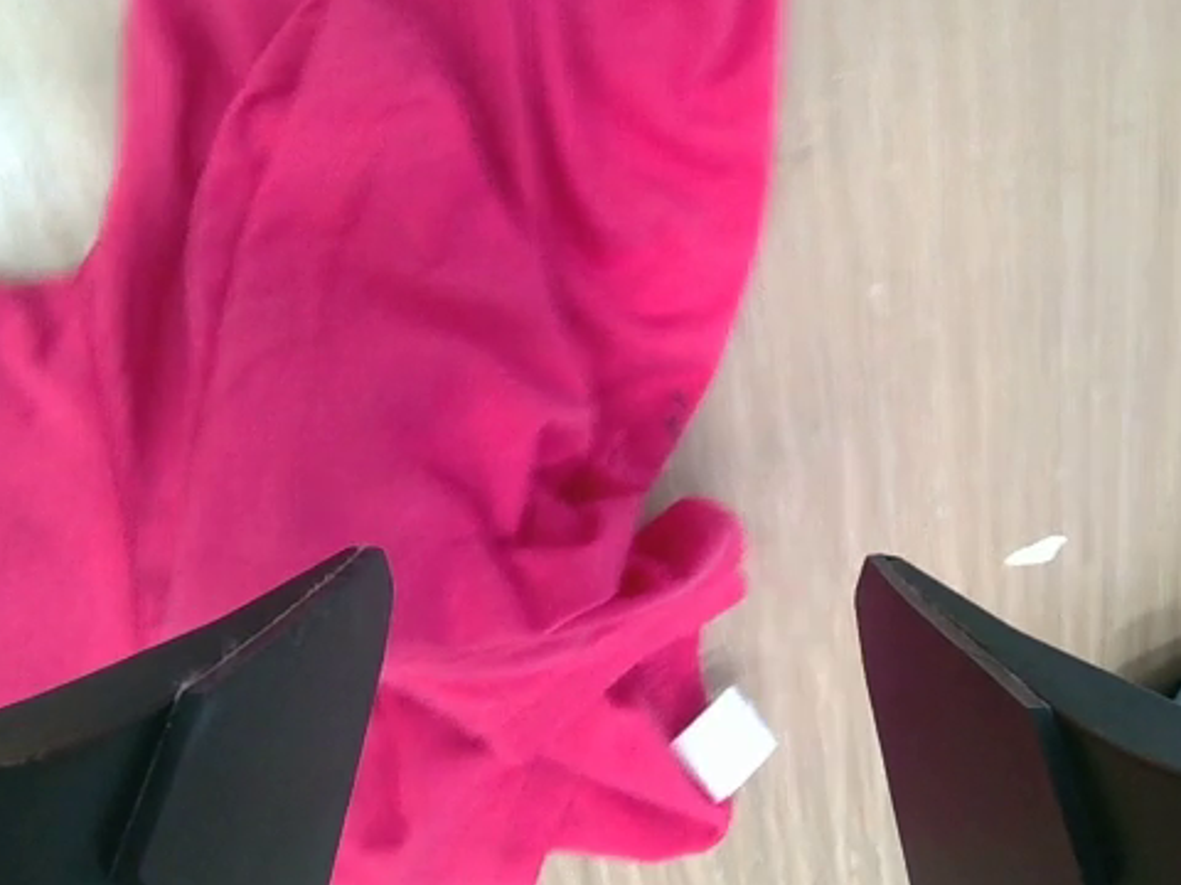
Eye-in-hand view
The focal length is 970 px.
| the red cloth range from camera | 0.21 metres |
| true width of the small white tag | 0.03 metres |
